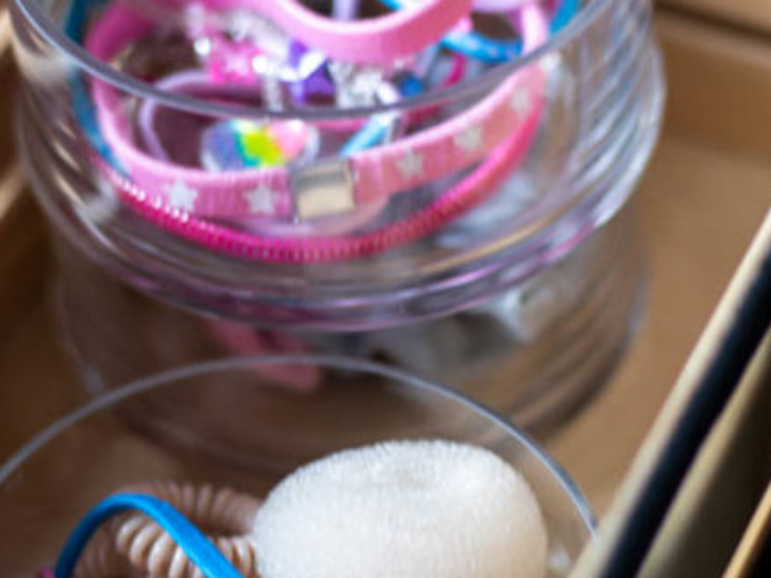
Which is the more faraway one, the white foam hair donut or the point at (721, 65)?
Of the white foam hair donut and the point at (721, 65), the more remote from the camera is the point at (721, 65).

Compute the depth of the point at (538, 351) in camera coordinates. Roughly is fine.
The z-distance from the camera to the point at (538, 351) is 25 inches.

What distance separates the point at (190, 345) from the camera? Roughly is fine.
From the lens, the point at (190, 345) is about 26 inches away.

